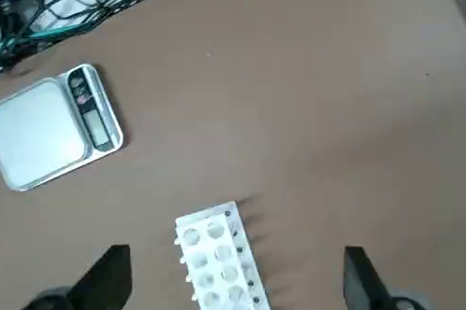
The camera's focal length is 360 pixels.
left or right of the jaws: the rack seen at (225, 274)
For the rack seen at (225, 274), it's left.
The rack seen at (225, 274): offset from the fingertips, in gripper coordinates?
It's 0.042 m to the left, 0.175 m down and 0.303 m forward in the gripper's frame.
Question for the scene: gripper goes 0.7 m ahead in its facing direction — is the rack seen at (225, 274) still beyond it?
Nope.
